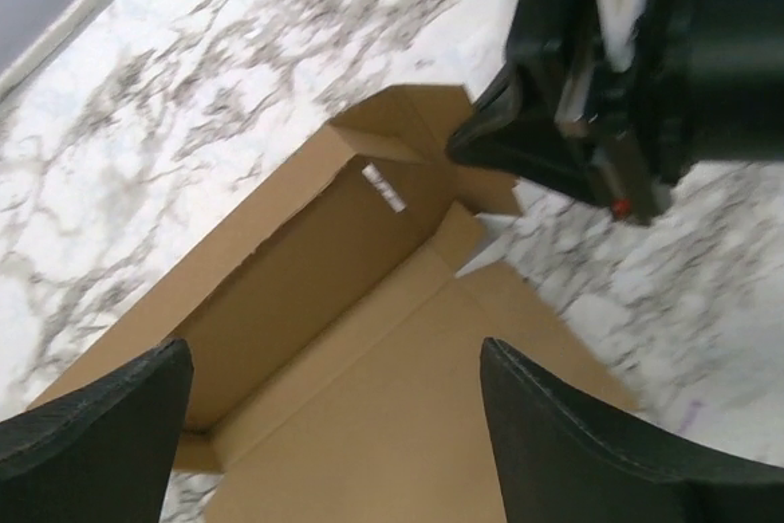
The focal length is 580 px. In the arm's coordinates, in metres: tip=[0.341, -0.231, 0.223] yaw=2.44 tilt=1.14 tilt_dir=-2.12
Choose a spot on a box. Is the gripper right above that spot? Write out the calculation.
Box: pixel (326, 311)
Going straight down, the gripper lands at: (458, 391)
Gap right in the picture ≈ -0.074 m
Gap up in the picture ≈ 0.049 m
Picture right, in the arm's axes = (cos(yaw), sin(yaw)) = (cos(2.44), sin(2.44)) = (-0.764, 0.645)
Picture up, in the arm's axes = (-sin(yaw), cos(yaw)) = (-0.645, -0.764)
Move = gap right × picture right + gap up × picture up = -0.074 × (-0.764, 0.645) + 0.049 × (-0.645, -0.764) = (0.025, -0.085) m
New position = tip + move = (0.341, -0.231) + (0.025, -0.085) = (0.366, -0.316) m
Distance to move = √(0.025² + (-0.085)²) = 0.089 m
Lined up (within 0.02 m)? 0.089 ≥ 0.02, so no
